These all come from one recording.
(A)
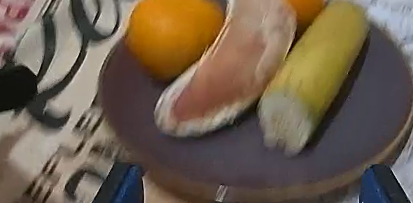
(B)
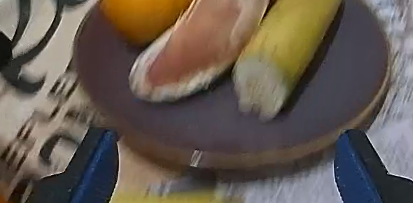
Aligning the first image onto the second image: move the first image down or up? up
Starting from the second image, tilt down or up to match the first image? up
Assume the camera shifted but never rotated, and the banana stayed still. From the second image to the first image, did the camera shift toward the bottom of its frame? no
